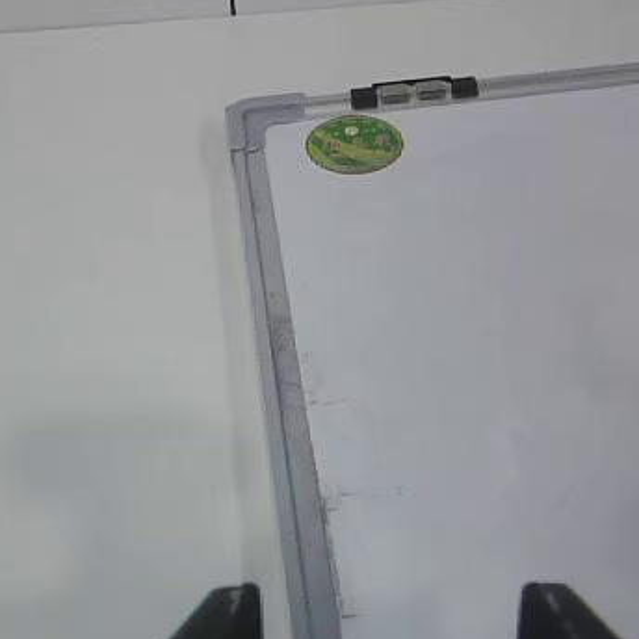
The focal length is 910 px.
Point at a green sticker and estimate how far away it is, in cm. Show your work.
Location: (353, 143)
Edges: (307, 144), (402, 144)
Size in the image = 402 - 307 = 95 px
Actual size ≈ 5.4 cm
Depth = focal length * actual size / size in the image = 910 * 5.4 / 95 = 51.7 cm
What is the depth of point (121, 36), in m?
0.597
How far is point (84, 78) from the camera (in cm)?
56.5
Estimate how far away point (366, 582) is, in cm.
34.4
